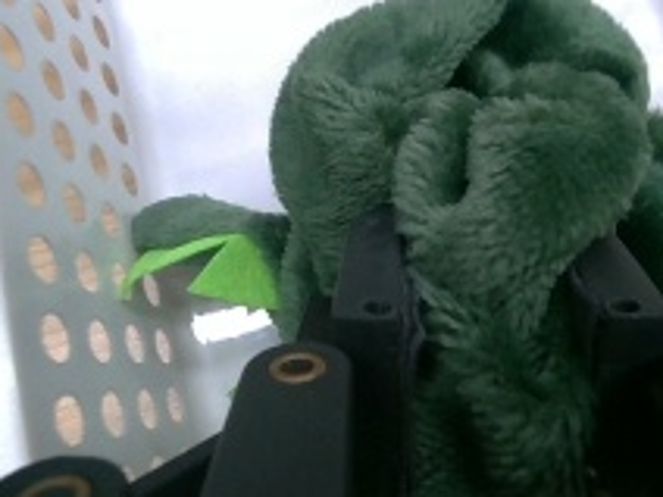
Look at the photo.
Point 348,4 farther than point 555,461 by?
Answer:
120 mm
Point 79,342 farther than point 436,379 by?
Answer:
49 mm
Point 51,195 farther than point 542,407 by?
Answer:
58 mm
